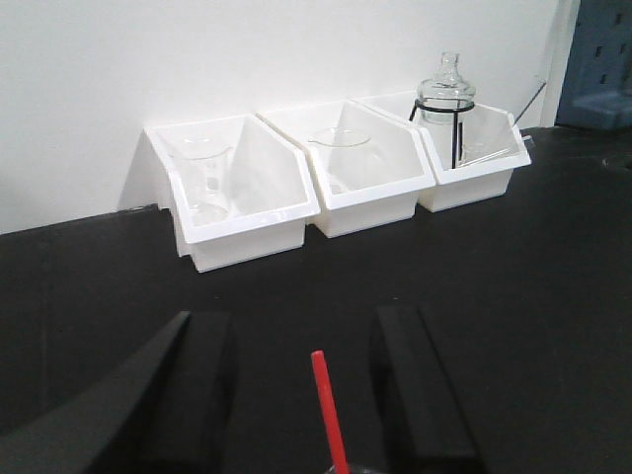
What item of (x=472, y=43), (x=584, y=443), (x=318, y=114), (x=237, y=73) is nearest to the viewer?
(x=584, y=443)

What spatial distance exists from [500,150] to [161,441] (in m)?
0.70

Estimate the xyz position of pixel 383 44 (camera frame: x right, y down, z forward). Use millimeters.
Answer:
(124, -264, 761)

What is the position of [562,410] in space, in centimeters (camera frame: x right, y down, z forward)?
(19.5, 14.8, 37.0)

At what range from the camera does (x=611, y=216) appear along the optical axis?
0.64m

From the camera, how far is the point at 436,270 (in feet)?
1.77

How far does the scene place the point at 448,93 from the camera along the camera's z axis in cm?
64.7

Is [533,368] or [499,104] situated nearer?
[533,368]

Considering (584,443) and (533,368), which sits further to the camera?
(533,368)

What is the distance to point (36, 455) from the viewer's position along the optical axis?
0.205ft

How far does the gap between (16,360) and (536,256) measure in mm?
539

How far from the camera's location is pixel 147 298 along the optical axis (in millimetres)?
503

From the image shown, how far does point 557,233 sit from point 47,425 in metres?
0.64

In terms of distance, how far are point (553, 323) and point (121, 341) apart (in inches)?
15.72

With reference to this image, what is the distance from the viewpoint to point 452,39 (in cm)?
81.3

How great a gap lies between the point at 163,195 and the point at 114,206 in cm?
7.6

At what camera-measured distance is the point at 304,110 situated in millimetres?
739

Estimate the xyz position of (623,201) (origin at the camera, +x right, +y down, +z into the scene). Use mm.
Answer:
(440, -17, 675)

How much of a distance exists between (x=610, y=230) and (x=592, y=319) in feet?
0.65

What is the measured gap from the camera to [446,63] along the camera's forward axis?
2.144ft

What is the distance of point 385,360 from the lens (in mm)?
98

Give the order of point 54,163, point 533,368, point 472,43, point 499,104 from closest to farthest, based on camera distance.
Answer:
point 533,368 → point 54,163 → point 472,43 → point 499,104

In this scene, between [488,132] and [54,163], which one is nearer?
[54,163]
